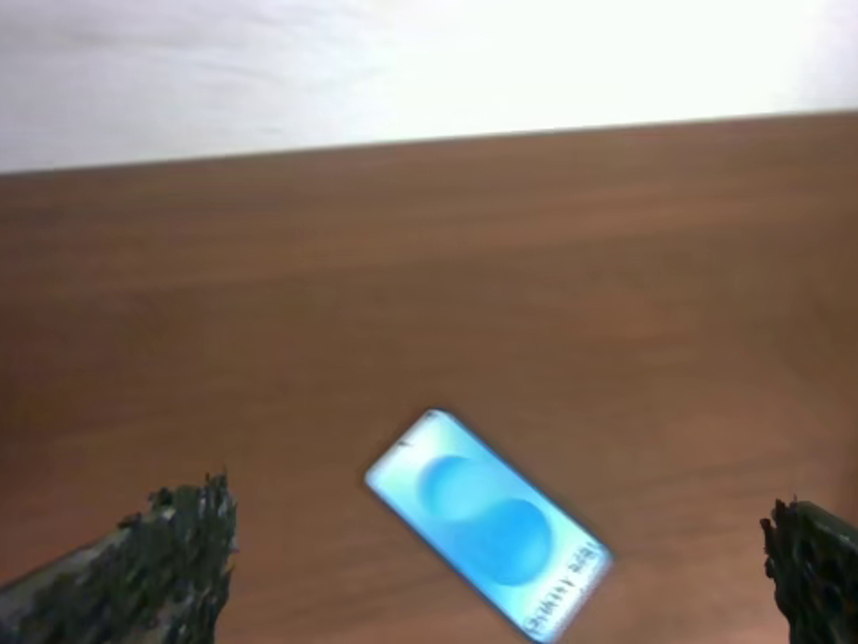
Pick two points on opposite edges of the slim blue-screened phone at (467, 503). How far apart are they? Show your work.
Physical span: about 16.1 cm
Endpoints: (398, 442), (580, 603)
Span in pixels = sqrt((580 - 398)^2 + (603 - 442)^2) = 243 px
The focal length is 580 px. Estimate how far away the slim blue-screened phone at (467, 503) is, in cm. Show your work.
Depth = focal length * physical span / span in pixels = 580 * 16.1 / 243 = 38.4 cm
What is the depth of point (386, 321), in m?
0.47
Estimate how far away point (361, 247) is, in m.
0.51
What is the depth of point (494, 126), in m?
0.59
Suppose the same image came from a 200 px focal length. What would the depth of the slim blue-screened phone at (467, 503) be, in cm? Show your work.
Depth = focal length * physical span / span in pixels = 200 * 16.1 / 243 = 13.3 cm
